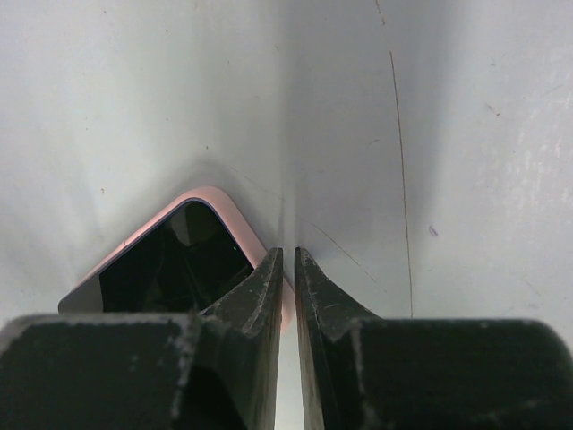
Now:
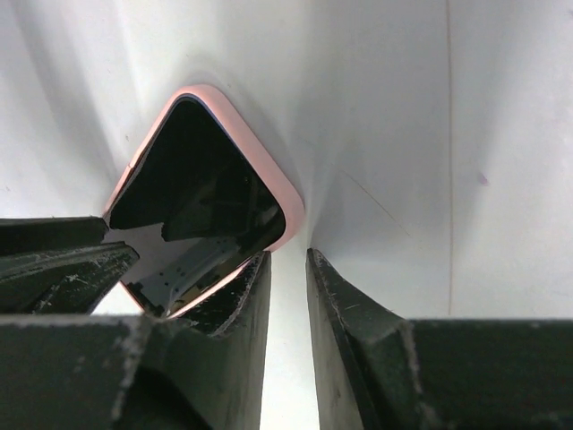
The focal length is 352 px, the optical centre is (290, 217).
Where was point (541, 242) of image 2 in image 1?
[482, 284]
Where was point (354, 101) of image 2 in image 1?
[322, 166]
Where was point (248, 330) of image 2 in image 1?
on the gripper
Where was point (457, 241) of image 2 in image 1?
[414, 284]
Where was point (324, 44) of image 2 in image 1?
[294, 118]
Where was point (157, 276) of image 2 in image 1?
hidden
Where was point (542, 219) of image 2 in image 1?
[481, 264]
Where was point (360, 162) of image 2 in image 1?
[328, 217]
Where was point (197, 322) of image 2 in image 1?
on the gripper
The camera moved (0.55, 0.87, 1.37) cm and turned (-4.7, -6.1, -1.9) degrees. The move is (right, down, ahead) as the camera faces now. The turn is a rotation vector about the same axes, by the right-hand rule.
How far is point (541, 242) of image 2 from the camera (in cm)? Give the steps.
Same point in image 1: (482, 284)
Lens distortion: small
With the camera's turn undone = (482, 284) rotated by (4.7, 6.1, 1.9) degrees = (529, 265)
Parallax in y = 265 - 242 = 23 px
Pixels from centre = 265 - 217 = 48 px
Depth = (focal length * move down - pixels from centre * move ahead) / parallax = (352 * 0.87 - 48 * 1.37) / 23 = (306.24 - 65.76) / 23 = 240.48 / 23 = 10.5 cm
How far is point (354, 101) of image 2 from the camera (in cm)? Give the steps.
Same point in image 1: (322, 166)
Lens distortion: small
With the camera's turn undone = (322, 166) rotated by (4.7, 6.1, 1.9) degrees = (363, 137)
Parallax in y = 137 - 101 = 36 px
Pixels from centre = 137 - 217 = -80 px
Depth = (focal length * move down - pixels from centre * move ahead) / parallax = (352 * 0.87 - (-80) * 1.37) / 36 = (306.24 - (-109.6)) / 36 = 415.84 / 36 = 11.6 cm
